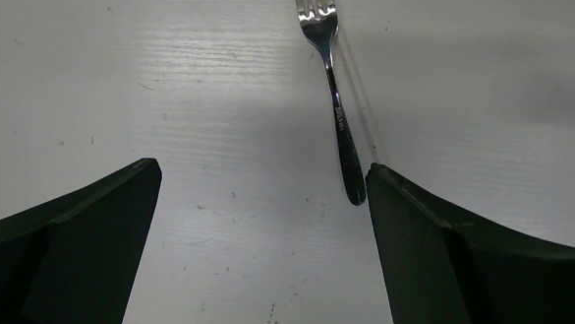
How far away along the pointing direction is the silver fork located at <316, 5> from the gripper fingertips? Answer: About 13.5 cm
Horizontal alignment with the silver fork located at <316, 5> requires moving which way, left or right? Answer: Right
